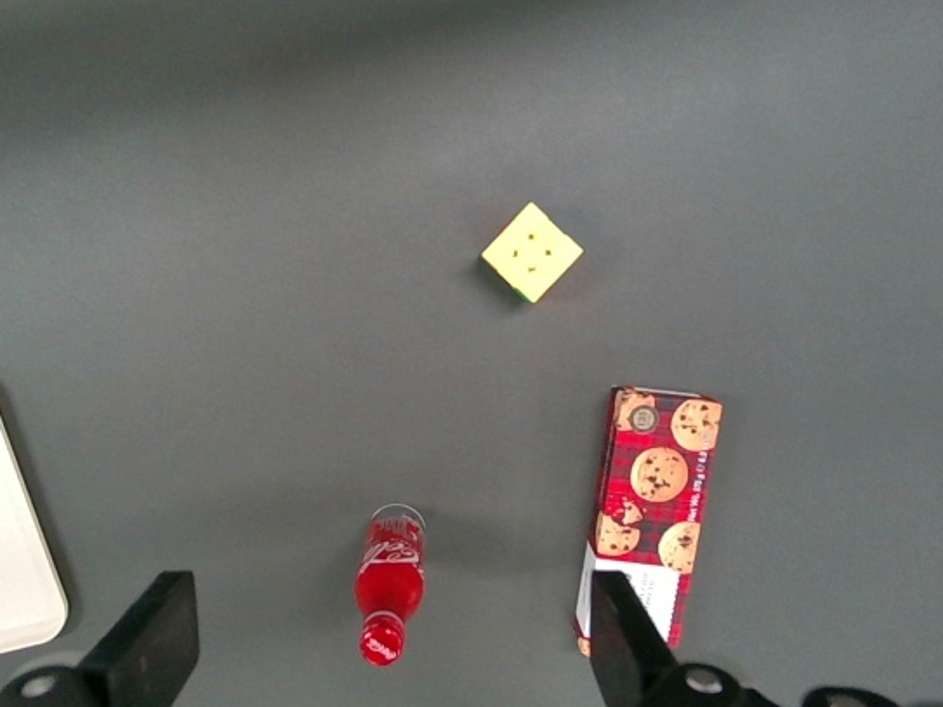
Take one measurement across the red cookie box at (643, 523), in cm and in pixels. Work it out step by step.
True size: about 8.9 cm
Endpoints: (595, 516), (699, 533)
Apparent size = sqrt((699 - 595)^2 + (533 - 516)^2) = 105 px
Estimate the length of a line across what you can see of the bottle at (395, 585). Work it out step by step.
True size: about 5.0 cm
Endpoints: (355, 584), (422, 586)
Apparent size = sqrt((422 - 355)^2 + (586 - 584)^2) = 67 px
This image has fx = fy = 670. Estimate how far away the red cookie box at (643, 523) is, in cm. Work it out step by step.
Distance = focal length * true size / apparent size = 670 * 8.9 / 105 = 56.8 cm
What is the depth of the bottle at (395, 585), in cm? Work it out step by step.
Distance = focal length * true size / apparent size = 670 * 5.0 / 67 = 50.0 cm
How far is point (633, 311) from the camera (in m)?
0.581
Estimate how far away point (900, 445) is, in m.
0.593
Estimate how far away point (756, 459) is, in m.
0.597
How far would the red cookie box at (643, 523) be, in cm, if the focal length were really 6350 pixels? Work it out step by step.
Distance = focal length * true size / apparent size = 6350 * 8.9 / 105 = 538.2 cm
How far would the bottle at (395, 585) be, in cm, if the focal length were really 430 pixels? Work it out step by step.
Distance = focal length * true size / apparent size = 430 * 5.0 / 67 = 32.1 cm
